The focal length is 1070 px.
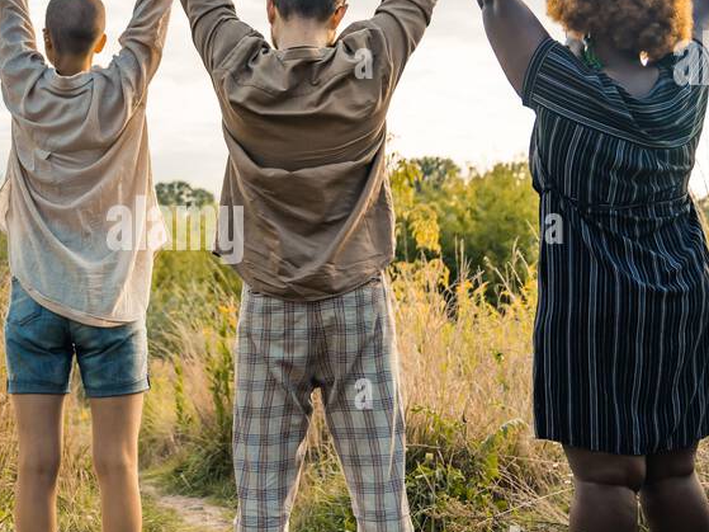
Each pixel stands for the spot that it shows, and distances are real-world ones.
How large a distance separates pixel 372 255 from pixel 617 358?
0.84 m

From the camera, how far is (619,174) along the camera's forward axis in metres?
3.47

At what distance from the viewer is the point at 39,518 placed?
3.39 meters

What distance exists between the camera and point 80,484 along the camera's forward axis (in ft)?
18.1

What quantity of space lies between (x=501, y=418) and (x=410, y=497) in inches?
25.5

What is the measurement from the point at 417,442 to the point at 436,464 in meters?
0.17

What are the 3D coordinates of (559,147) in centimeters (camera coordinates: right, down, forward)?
(62, -36, 347)

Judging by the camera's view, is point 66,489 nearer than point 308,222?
No

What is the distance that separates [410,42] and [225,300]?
5081 mm

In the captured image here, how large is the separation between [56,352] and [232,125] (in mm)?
940

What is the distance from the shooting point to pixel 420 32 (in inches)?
127

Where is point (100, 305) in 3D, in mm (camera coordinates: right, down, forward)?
(-796, 123, 3294)

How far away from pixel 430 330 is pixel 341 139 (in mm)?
3282

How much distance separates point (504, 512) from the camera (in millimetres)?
4836

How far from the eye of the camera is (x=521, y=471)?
204 inches

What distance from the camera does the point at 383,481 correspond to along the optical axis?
3277 millimetres

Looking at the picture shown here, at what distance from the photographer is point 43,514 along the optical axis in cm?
339

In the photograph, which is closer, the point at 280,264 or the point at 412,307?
the point at 280,264

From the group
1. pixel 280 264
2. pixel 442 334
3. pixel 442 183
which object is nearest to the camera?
pixel 280 264

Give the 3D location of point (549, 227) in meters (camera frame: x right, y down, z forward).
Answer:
(0.61, -0.12, 3.57)

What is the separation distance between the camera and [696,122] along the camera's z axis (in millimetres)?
3607

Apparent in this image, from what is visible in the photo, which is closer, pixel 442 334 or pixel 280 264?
pixel 280 264

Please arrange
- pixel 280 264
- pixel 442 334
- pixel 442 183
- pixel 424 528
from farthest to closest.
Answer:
1. pixel 442 183
2. pixel 442 334
3. pixel 424 528
4. pixel 280 264
